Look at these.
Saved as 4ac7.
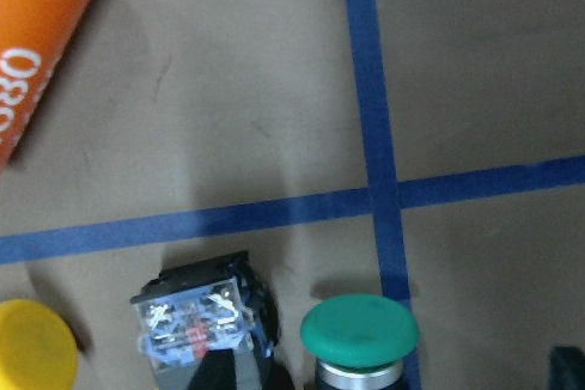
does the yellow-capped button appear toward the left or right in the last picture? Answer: left
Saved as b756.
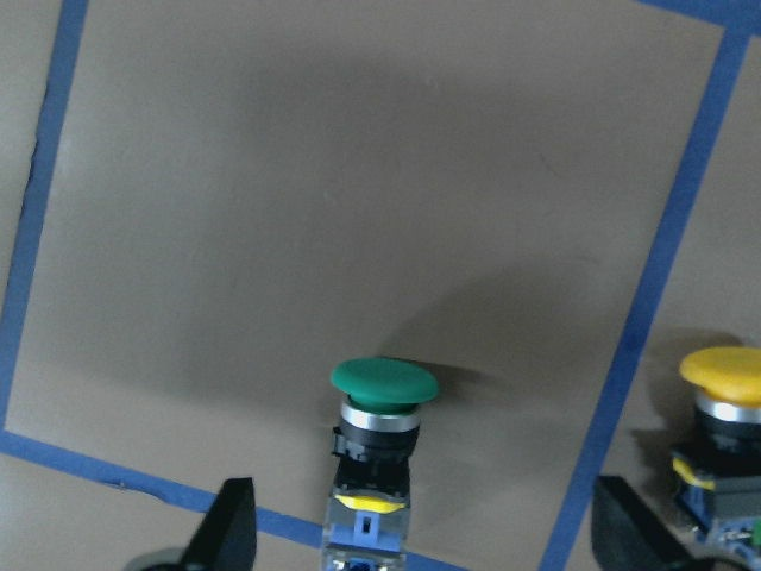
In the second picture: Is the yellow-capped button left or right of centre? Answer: right
